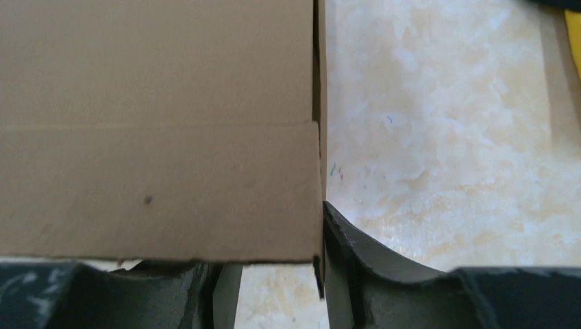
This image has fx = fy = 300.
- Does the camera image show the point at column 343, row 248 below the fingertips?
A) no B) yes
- B) yes
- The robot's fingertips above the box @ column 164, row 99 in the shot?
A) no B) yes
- A) no
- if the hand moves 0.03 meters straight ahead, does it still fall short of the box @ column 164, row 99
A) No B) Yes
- A) No
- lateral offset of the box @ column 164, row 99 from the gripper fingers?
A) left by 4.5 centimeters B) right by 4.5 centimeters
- A) left by 4.5 centimeters
